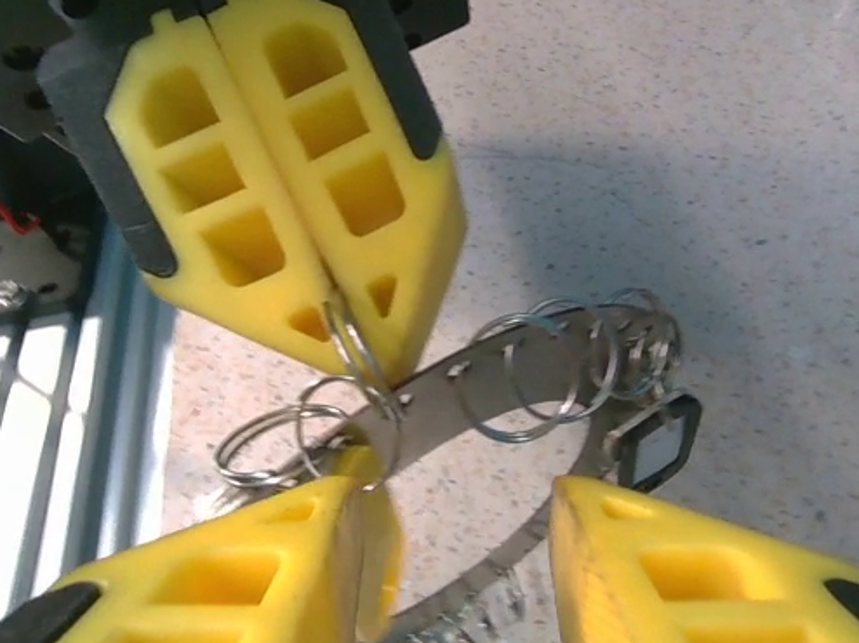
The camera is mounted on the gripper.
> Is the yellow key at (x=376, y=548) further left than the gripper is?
yes
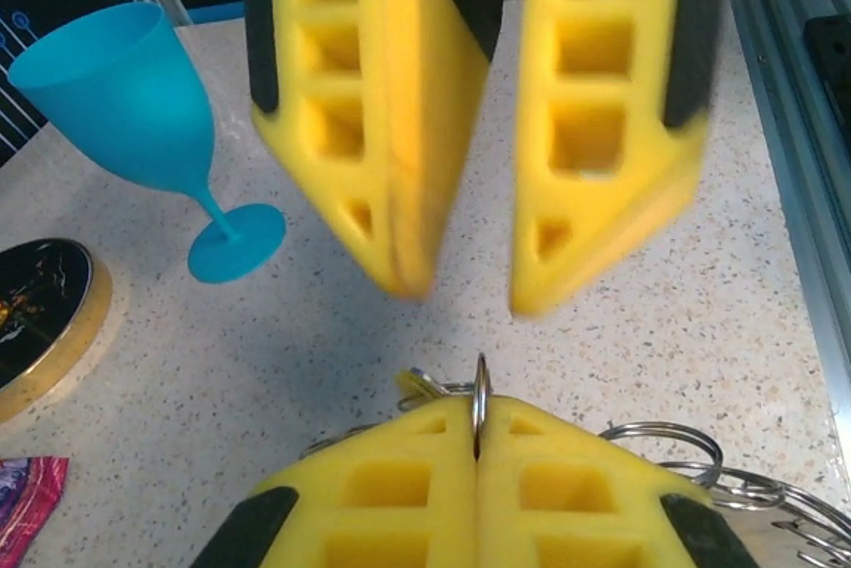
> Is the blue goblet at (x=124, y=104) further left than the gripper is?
yes
